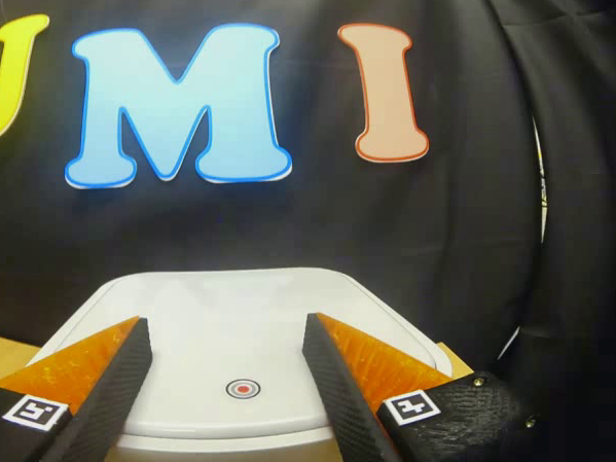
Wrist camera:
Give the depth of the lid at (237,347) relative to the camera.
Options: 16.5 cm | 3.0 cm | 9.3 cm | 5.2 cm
16.5 cm
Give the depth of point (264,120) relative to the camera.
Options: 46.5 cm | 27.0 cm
46.5 cm
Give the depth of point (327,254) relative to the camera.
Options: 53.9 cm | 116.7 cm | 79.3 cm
53.9 cm
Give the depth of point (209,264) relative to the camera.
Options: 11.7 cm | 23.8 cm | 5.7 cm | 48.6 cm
48.6 cm
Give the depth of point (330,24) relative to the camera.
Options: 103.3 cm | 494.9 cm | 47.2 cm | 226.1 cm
47.2 cm
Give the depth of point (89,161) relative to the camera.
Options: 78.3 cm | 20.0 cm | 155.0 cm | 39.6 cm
39.6 cm
